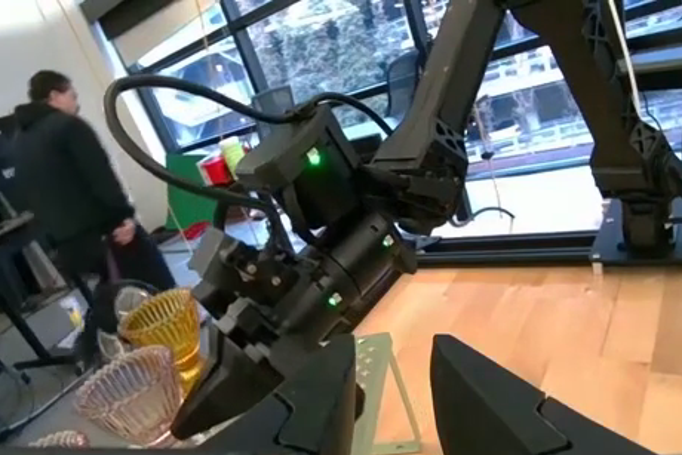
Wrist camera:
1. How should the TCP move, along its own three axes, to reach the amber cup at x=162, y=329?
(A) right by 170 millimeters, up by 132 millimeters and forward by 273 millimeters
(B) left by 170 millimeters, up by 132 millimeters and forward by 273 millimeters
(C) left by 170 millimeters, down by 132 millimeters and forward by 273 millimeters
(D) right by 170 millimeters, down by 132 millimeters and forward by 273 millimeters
(C) left by 170 millimeters, down by 132 millimeters and forward by 273 millimeters
